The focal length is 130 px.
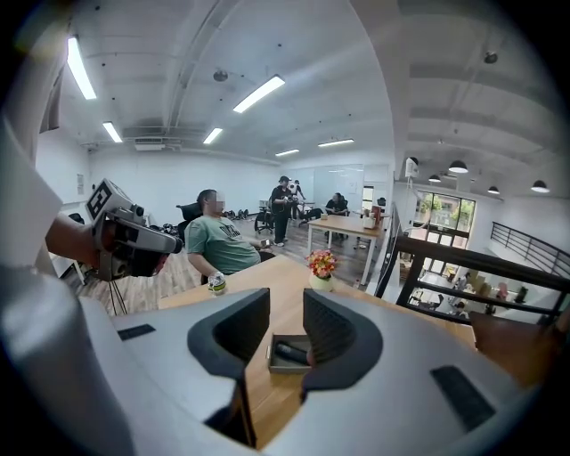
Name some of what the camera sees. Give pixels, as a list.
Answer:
- remote [287, 354]

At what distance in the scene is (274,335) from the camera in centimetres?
35.0

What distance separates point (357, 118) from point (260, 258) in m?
4.719

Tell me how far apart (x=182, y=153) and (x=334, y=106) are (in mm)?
5157

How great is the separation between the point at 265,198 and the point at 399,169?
213.61 inches

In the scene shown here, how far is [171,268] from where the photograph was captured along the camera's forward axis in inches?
74.88

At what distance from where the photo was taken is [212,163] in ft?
15.075

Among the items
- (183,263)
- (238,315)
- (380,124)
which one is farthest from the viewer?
(380,124)

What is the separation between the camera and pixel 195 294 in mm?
535

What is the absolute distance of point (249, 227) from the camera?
451.2 centimetres

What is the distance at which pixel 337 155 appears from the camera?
4.691m

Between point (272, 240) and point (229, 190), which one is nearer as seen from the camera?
point (272, 240)

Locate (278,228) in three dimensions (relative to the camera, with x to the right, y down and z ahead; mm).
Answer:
(-178, 75, 3088)

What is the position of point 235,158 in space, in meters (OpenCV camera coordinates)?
(-2.124, -2.793, 5.128)

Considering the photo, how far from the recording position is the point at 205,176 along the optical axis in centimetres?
452.3

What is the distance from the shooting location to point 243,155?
16.768ft

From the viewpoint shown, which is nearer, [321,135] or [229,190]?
[321,135]

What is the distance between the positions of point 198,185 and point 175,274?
150.01 inches
